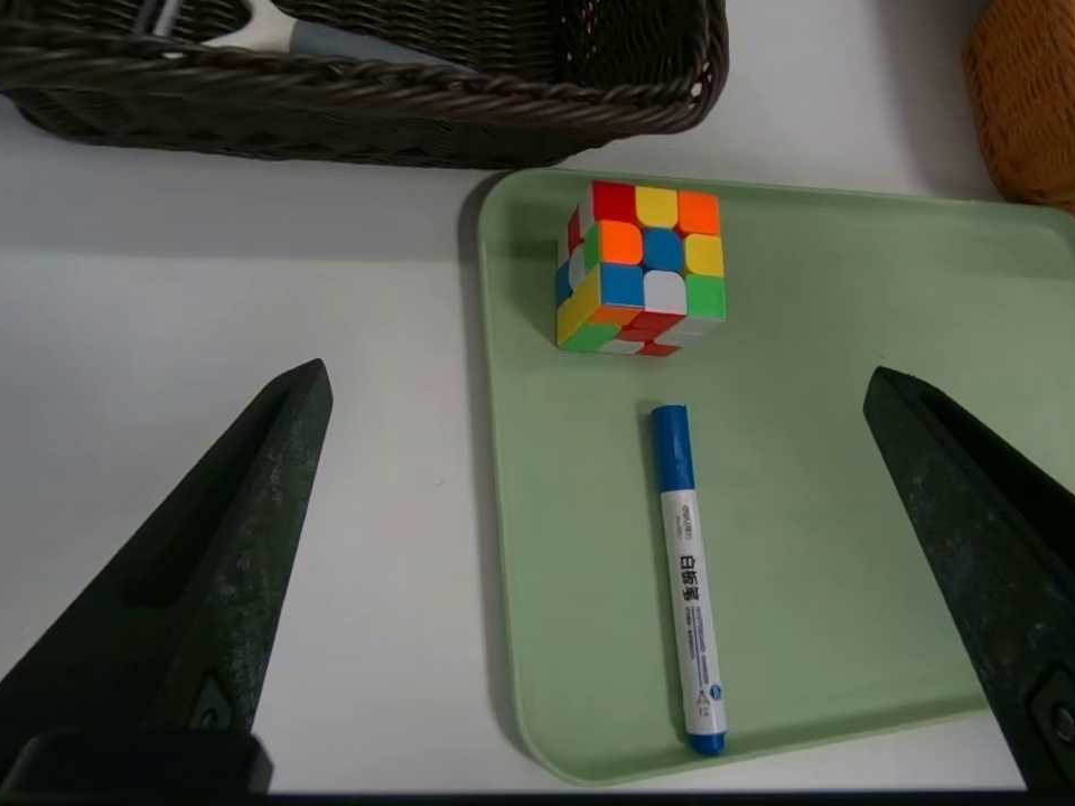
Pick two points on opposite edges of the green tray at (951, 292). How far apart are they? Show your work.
True span ≈ 27.2 cm
Opposite edges: (819, 191), (858, 734)
Span in the image = √((858 − 819)² + (734 − 191)²) = 544 px
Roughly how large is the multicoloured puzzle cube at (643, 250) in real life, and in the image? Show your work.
True span ≈ 7.2 cm
Opposite edges: (637, 353), (647, 187)
Span in the image = √((647 − 637)² + (353 − 187)²) = 166 px
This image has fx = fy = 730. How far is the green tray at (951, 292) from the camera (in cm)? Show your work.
Depth = focal length × true span ÷ span in the image = 730 × 27.2 ÷ 544 = 36.5 cm
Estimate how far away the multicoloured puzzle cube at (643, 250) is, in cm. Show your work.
Depth = focal length × true span ÷ span in the image = 730 × 7.2 ÷ 166 = 31.7 cm
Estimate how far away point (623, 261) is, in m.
0.285
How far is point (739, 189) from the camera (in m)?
0.371
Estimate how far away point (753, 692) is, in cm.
31.4
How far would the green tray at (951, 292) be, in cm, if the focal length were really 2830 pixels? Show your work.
Depth = focal length × true span ÷ span in the image = 2830 × 27.2 ÷ 544 = 141.5 cm
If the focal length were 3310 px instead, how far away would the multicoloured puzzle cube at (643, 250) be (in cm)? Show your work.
Depth = focal length × true span ÷ span in the image = 3310 × 7.2 ÷ 166 = 143.6 cm
